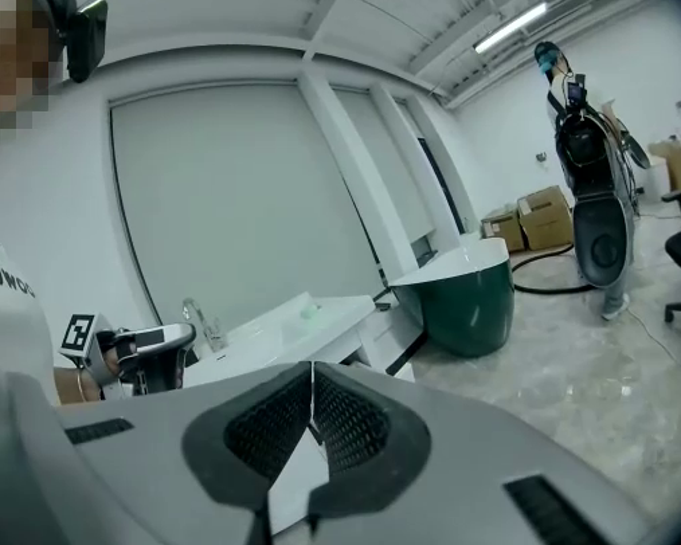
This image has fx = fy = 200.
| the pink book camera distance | not found |
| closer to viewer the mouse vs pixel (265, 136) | mouse not found |
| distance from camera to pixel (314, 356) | 56.7 centimeters |
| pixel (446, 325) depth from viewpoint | 106.6 centimeters |
